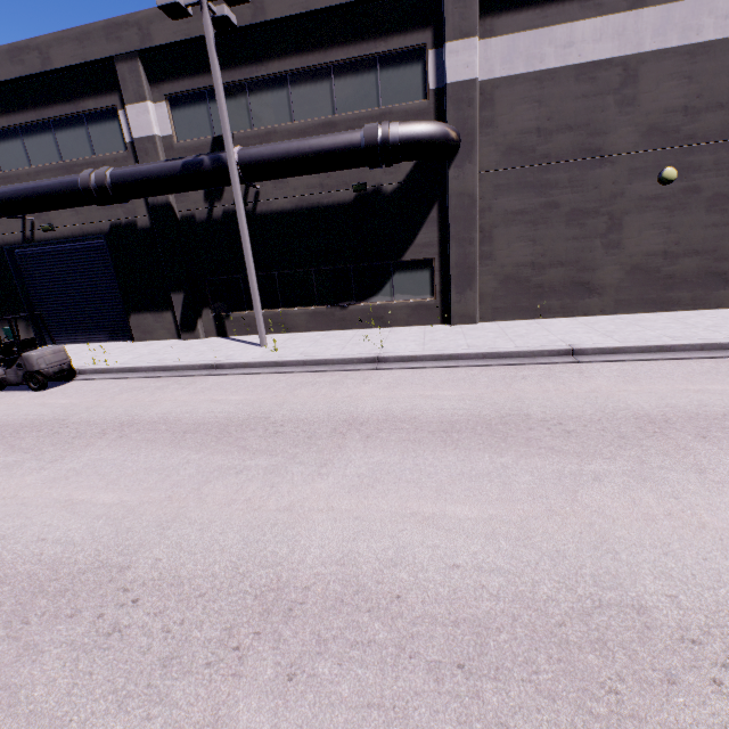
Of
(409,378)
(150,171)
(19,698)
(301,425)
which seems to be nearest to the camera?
(19,698)

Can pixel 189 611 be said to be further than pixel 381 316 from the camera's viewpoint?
No

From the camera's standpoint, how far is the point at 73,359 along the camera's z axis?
13578 mm

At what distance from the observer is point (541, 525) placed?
4012mm

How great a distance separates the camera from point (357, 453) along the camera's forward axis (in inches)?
229

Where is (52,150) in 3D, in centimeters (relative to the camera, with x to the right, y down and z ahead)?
(-1209, -829, 1414)

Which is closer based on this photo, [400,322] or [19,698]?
[19,698]

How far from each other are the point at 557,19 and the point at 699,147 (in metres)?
5.56

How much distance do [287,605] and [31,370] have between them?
463 inches

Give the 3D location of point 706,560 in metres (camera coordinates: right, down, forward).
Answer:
(3.20, 1.84, 3.41)

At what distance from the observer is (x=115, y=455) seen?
6.52 m

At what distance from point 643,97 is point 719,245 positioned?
5.08m

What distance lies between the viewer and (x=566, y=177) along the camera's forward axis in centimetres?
1148

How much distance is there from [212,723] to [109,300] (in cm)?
1749

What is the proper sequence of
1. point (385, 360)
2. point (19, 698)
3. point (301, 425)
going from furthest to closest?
point (385, 360) → point (301, 425) → point (19, 698)

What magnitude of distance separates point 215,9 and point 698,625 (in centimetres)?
1591

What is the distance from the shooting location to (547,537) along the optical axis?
3852mm

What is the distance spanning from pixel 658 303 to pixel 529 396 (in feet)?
27.9

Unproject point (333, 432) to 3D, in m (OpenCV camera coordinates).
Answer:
(-0.57, 1.23, 6.60)

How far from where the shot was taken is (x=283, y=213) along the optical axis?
523 inches

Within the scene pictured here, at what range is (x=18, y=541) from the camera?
4543 millimetres

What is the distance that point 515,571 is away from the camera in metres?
3.49
